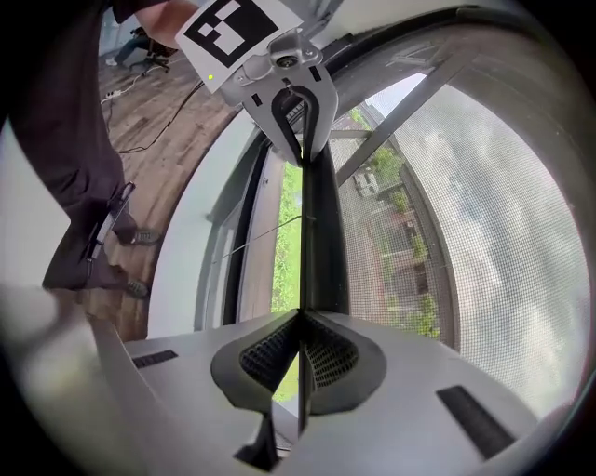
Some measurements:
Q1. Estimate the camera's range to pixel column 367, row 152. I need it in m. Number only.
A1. 0.425

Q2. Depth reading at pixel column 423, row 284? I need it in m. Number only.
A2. 0.266

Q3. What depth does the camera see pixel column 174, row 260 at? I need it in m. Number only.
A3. 0.800

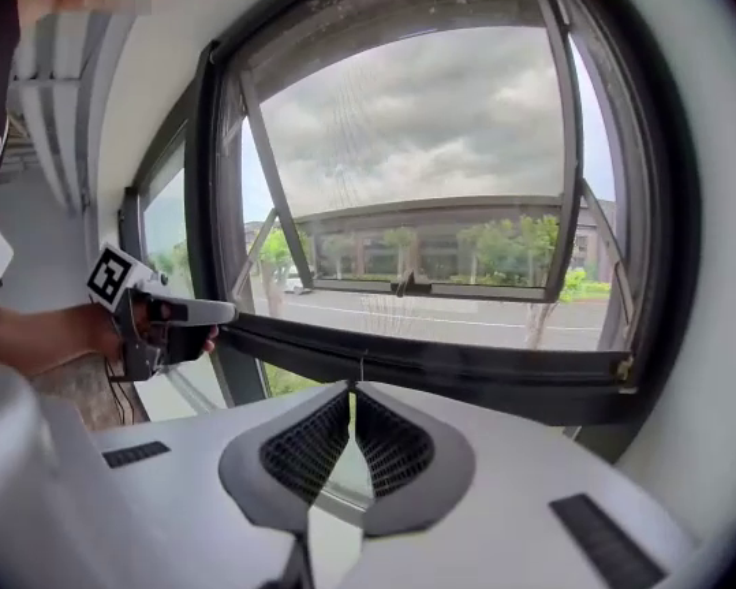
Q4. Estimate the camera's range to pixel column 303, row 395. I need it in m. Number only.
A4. 0.090

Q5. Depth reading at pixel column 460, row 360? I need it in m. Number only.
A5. 0.278

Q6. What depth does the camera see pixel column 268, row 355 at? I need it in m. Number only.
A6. 0.429

